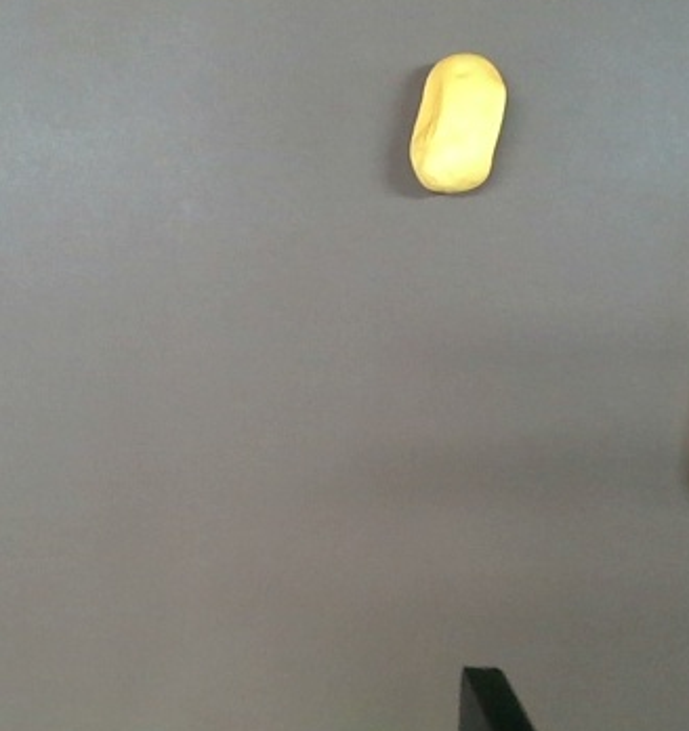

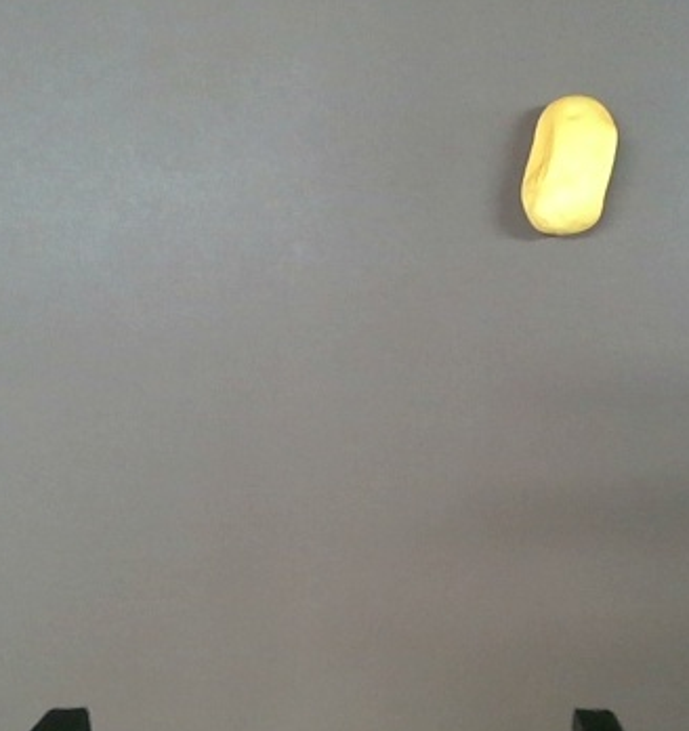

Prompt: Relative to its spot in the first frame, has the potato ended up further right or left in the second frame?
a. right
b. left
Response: a. right

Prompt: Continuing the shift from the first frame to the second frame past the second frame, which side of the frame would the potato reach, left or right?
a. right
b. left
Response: a. right

